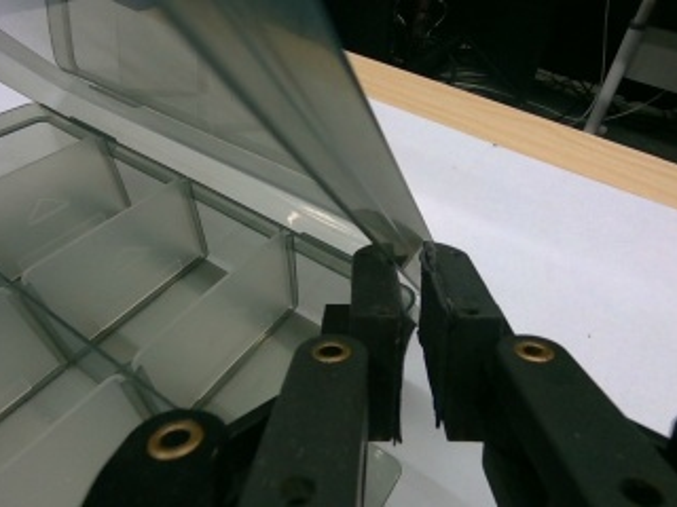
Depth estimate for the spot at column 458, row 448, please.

About 14.5 cm.

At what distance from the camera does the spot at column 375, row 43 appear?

About 141.1 cm.

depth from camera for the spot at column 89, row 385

About 15.8 cm.

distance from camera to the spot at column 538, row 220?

About 22.4 cm.

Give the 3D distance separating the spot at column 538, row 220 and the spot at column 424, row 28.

About 163.6 cm.

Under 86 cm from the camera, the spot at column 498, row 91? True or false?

False.

